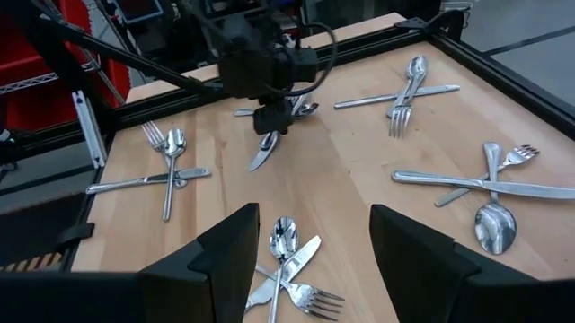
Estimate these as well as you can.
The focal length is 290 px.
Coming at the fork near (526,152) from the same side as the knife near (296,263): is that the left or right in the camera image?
Left
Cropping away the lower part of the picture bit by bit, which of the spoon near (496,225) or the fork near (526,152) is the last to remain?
The fork
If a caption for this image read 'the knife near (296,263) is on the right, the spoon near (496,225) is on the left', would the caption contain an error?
Yes
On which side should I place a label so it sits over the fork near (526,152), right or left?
Right
